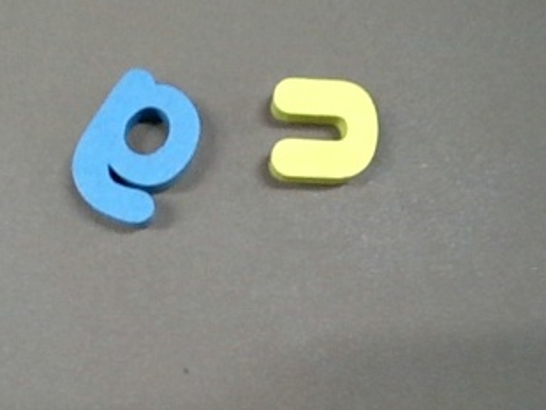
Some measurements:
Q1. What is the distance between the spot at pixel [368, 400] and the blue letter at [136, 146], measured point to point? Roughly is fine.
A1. 8 centimetres

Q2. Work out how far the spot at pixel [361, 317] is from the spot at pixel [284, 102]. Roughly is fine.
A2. 5 centimetres

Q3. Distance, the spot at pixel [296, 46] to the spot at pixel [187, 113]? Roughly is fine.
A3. 3 centimetres

